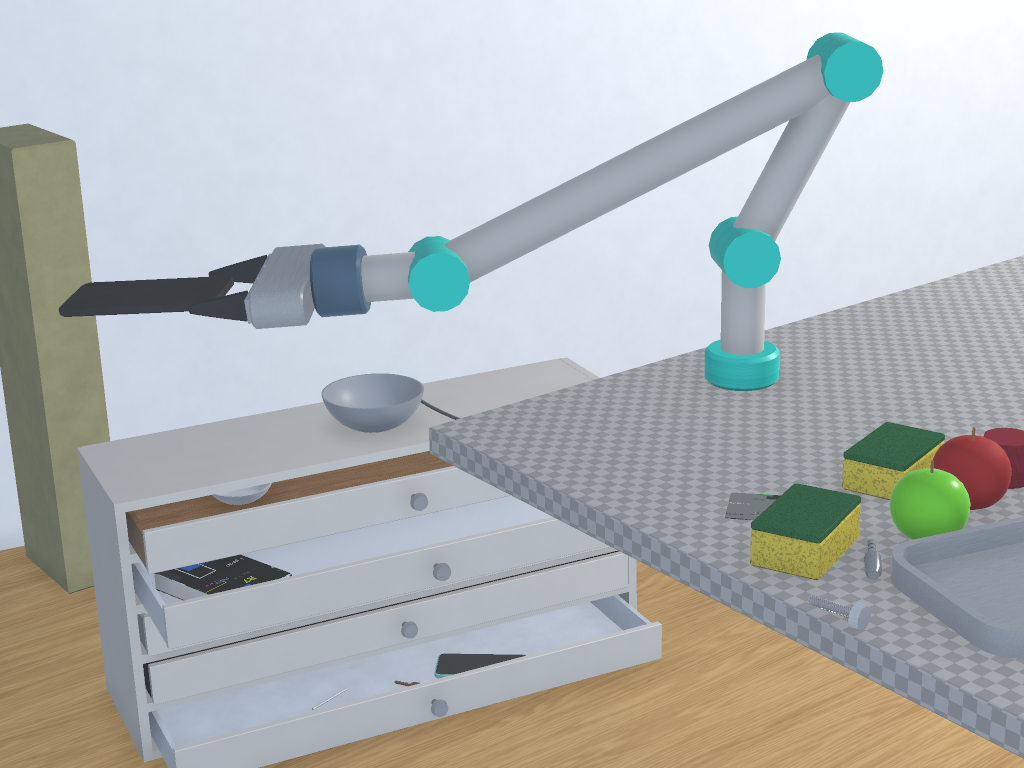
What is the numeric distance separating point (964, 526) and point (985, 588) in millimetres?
84

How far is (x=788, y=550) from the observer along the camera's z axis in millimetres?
1327

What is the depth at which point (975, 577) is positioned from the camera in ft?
4.316

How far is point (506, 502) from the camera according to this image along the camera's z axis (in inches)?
111.12

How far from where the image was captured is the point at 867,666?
4.049ft

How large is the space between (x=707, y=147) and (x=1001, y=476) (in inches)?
17.24

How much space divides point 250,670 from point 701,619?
826mm

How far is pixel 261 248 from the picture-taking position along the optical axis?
3376 millimetres

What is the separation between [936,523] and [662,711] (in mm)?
1410

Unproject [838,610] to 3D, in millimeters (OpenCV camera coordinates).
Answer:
(243, 168, 1254)

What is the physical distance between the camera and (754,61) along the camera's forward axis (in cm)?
374.9

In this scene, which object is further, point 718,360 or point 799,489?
point 718,360

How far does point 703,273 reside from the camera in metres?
3.859

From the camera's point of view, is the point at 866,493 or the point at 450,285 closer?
the point at 866,493

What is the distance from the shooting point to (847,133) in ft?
12.853

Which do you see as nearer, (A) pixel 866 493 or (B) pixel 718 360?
(A) pixel 866 493

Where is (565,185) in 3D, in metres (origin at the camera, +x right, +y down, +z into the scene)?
(0.052, -0.192, 1.635)
